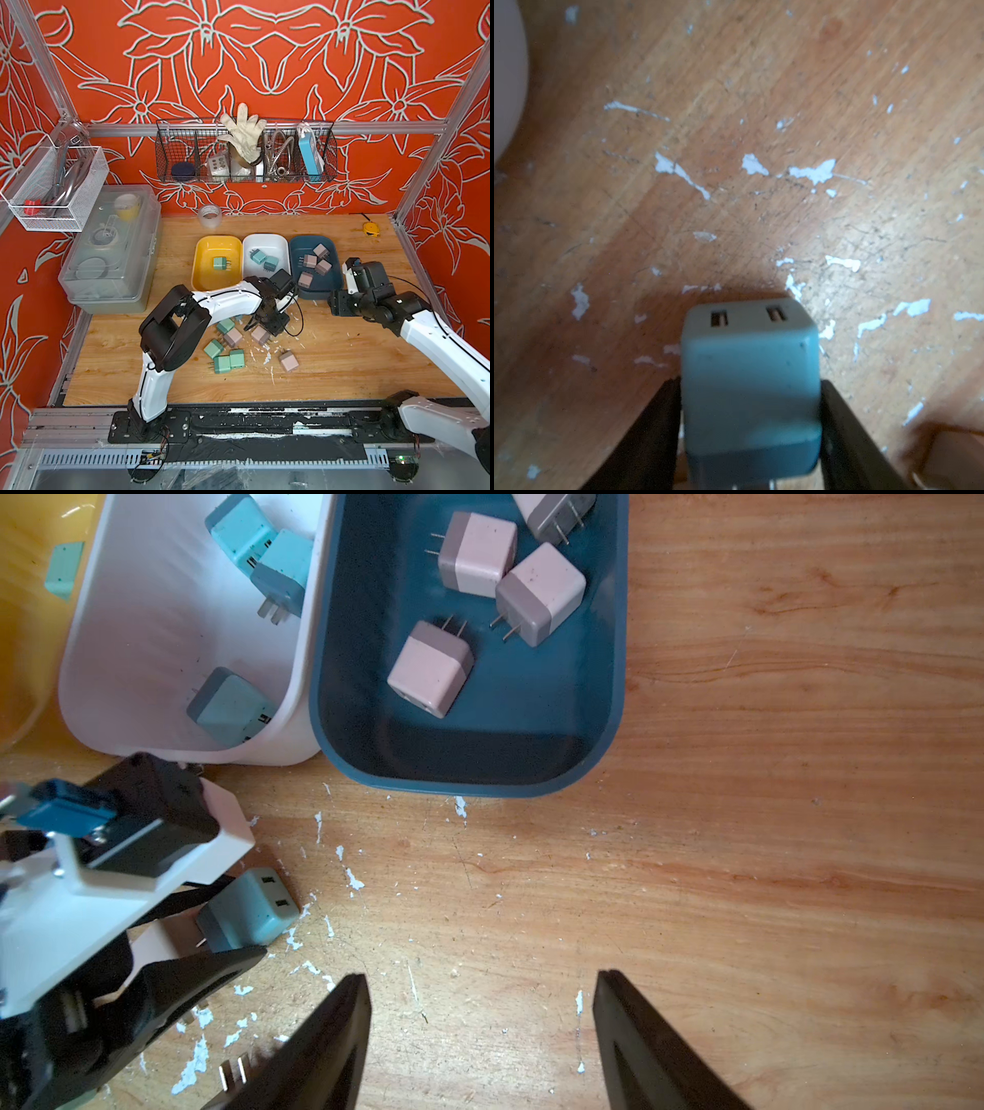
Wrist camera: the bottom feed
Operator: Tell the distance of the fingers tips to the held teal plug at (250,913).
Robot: 189 millimetres
